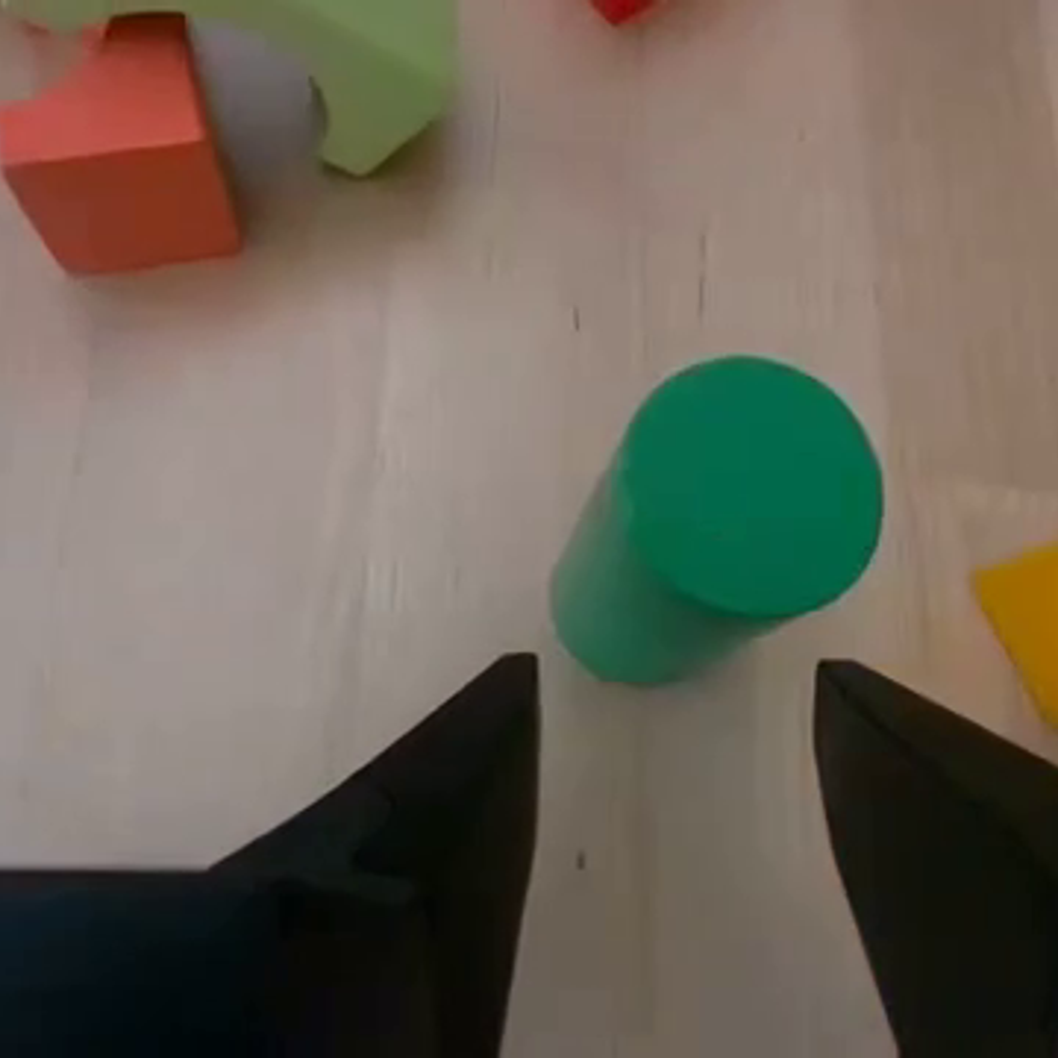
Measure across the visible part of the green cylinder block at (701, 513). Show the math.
Real span ~ 2.8 cm
Endpoints: (645, 403), (762, 631)
Span in pixels = sqrt((762 - 645)**2 + (631 - 403)**2) = 256 px
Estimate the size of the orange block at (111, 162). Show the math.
Real span ~ 3.1 cm
Endpoints: (85, 64), (139, 268)
Span in pixels = sqrt((139 - 85)**2 + (268 - 64)**2) = 211 px
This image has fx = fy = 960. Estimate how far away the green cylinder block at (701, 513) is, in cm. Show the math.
Distance = focal length * real span / span in pixels = 960 * 2.8 / 256 = 10.5 cm
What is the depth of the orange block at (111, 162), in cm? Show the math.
Distance = focal length * real span / span in pixels = 960 * 3.1 / 211 = 14.1 cm
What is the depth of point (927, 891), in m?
0.08
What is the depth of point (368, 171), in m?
0.17
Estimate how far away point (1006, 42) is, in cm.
21.1
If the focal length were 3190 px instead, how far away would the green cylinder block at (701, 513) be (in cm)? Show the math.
Distance = focal length * real span / span in pixels = 3190 * 2.8 / 256 = 34.9 cm
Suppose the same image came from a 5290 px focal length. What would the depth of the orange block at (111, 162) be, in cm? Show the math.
Distance = focal length * real span / span in pixels = 5290 * 3.1 / 211 = 77.7 cm
